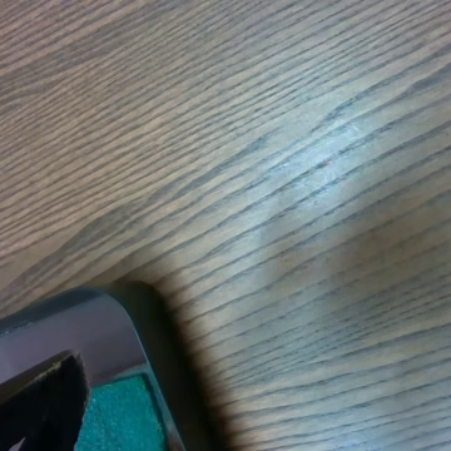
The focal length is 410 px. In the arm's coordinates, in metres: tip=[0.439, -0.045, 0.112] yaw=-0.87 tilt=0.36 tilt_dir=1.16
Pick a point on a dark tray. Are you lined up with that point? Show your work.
Dark tray: pixel (9, 348)
Where the gripper would land: (317, 267)
Offset right in the picture ≈ -0.188 m
Offset up in the picture ≈ -0.060 m
Picture right, in the arm's axes = (cos(yaw), sin(yaw)) = (cos(-0.87), sin(-0.87)) = (0.645, -0.764)
Picture up, in the arm's axes = (-sin(yaw), cos(yaw)) = (0.764, 0.645)
Move = offset right × picture right + offset up × picture up = -0.188 × (0.645, -0.764) + (-0.060) × (0.764, 0.645) = (-0.167, 0.105) m
New position = tip + move = (0.439, -0.045) + (-0.167, 0.105) = (0.272, 0.060) m
Length of the move = √((-0.167)² + 0.105²) = 0.197 m
Lined up (within 0.02 m)? 0.197 ≥ 0.02, so no
